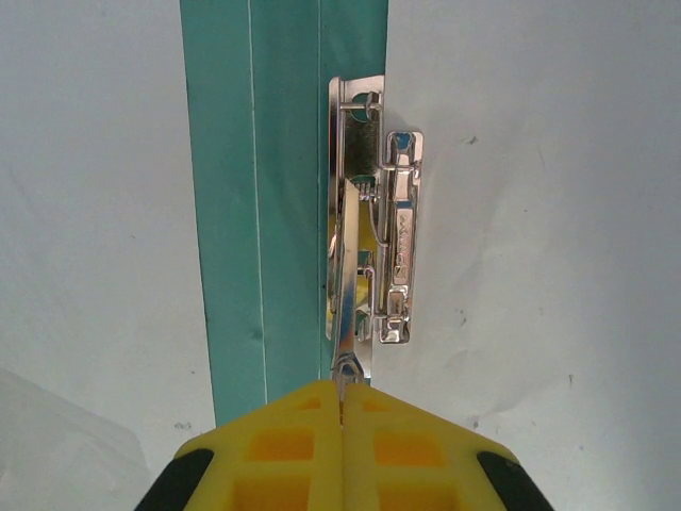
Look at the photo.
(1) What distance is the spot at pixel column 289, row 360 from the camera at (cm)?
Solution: approximately 14.6 cm
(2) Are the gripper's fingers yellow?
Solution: Yes, the gripper's fingers are yellow.
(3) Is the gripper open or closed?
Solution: It is closed.
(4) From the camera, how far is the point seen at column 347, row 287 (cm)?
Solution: approximately 12.7 cm
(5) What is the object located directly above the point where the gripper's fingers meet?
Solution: It is a shiny metal lever-arch clip mechanism.
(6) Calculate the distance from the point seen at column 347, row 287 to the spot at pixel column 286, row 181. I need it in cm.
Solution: approximately 3.8 cm
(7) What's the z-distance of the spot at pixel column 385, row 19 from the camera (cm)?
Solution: approximately 11.6 cm
